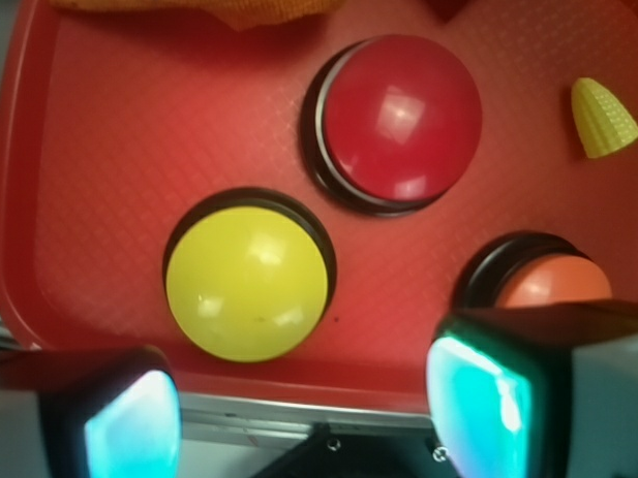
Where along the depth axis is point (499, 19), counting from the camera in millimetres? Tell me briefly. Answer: The z-distance from the camera to point (499, 19) is 179 millimeters.
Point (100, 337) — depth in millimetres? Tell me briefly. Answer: Measured from the camera, point (100, 337) is 166 millimeters away.
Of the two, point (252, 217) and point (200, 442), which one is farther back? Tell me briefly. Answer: Of point (252, 217) and point (200, 442), the more remote from the camera is point (200, 442).
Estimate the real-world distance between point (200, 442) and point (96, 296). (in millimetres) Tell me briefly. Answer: The direct distance between point (200, 442) and point (96, 296) works out to 97 millimeters.
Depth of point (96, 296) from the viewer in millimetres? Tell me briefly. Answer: The z-distance from the camera to point (96, 296) is 165 millimeters.
